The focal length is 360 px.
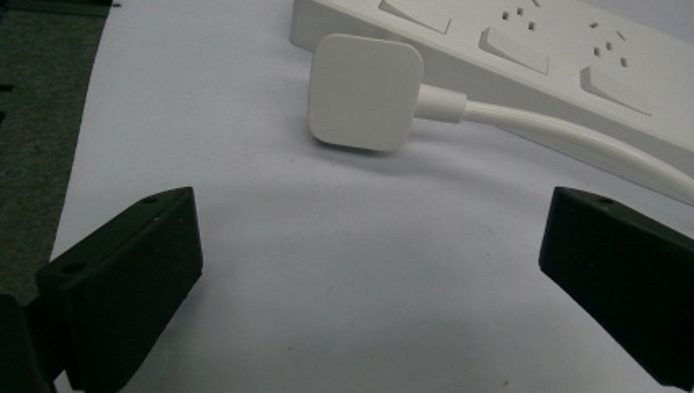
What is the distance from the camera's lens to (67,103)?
2.923 feet

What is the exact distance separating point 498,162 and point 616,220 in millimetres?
78

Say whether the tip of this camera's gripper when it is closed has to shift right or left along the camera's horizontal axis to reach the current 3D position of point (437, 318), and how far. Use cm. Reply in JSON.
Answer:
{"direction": "right", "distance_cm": 1.8}

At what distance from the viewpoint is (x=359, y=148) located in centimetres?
13.9

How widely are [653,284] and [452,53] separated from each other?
0.350 feet

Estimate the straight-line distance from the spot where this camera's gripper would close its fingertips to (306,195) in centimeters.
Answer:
2.7

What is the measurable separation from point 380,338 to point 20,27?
138.1 cm

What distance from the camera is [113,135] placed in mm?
123

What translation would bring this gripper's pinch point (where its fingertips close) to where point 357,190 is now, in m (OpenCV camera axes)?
(-0.006, -0.004, 0.017)

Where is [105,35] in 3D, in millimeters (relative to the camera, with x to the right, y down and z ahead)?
(-101, -68, 148)

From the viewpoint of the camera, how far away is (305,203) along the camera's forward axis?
123mm

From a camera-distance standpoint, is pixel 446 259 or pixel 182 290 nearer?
pixel 182 290

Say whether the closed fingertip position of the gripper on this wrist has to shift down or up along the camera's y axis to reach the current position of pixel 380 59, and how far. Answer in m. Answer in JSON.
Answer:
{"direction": "up", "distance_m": 0.046}

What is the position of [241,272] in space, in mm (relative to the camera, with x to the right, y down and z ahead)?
(-32, 23, 107)

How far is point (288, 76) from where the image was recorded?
0.503 ft

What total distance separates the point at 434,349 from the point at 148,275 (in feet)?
0.262

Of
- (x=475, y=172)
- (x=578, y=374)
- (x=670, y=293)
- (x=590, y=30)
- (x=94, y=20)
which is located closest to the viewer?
(x=670, y=293)

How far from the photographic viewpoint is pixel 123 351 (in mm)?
62

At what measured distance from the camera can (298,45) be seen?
0.163 meters

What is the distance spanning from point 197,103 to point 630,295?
0.144 m

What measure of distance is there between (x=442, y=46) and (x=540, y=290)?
99 mm

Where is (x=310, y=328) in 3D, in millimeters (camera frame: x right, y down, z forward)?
(-11, 38, 102)

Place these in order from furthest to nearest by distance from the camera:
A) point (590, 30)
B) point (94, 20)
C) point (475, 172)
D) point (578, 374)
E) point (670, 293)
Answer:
point (94, 20), point (590, 30), point (475, 172), point (578, 374), point (670, 293)

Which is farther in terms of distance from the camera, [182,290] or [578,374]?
[578,374]

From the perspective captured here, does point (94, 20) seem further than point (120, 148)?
Yes

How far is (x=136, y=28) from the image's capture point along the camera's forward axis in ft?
0.498

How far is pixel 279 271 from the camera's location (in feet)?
0.358
